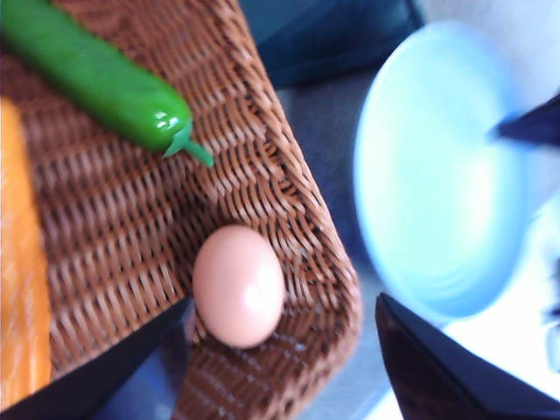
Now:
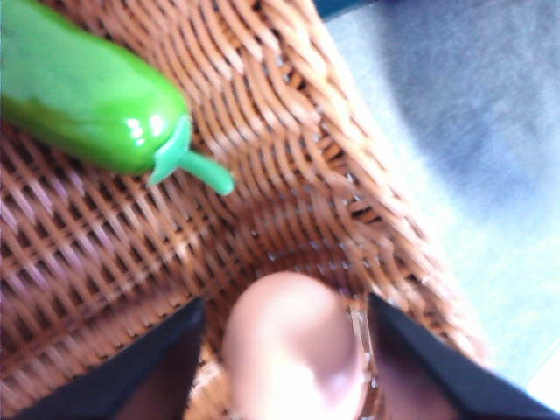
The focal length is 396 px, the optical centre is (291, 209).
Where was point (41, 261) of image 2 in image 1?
[77, 204]
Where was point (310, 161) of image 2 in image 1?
[259, 156]
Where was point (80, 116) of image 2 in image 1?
[133, 110]
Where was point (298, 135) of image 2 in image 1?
[253, 140]
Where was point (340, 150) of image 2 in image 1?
[276, 149]
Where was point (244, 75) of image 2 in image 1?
[224, 105]
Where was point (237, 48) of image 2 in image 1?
[221, 89]
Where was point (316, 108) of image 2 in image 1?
[264, 124]
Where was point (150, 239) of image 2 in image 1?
[148, 203]
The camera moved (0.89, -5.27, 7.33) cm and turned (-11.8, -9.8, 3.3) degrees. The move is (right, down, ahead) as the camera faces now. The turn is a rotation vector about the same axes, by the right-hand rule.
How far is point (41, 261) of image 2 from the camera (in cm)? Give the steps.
Same point in image 1: (77, 204)
Lens distortion: small
Without the rotation = (77, 204) rotated by (11.8, 9.8, -3.3) degrees = (152, 134)
Disparity in y = 134 − 261 = -127 px
Pixels from centre = 134 − 209 = -75 px
Depth = (focal length × move down − pixels from centre × move ahead) / disparity = (396 × (-5.27) − (-75) × 7.33) / (-127) = (-2086.92 − (-549.75)) / (-127) = -1537.17 / (-127) = 12.1 cm
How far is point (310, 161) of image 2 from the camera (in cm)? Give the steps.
Same point in image 1: (259, 156)
Lens distortion: small
Without the rotation = (259, 156) rotated by (11.8, 9.8, -3.3) degrees = (322, 69)
Disparity in y = 69 − 161 = -92 px
Pixels from centre = 69 − 209 = -140 px
Depth = (focal length × move down − pixels from centre × move ahead) / disparity = (396 × (-5.27) − (-140) × 7.33) / (-92) = (-2086.92 − (-1026.2)) / (-92) = -1060.72 / (-92) = 11.5 cm
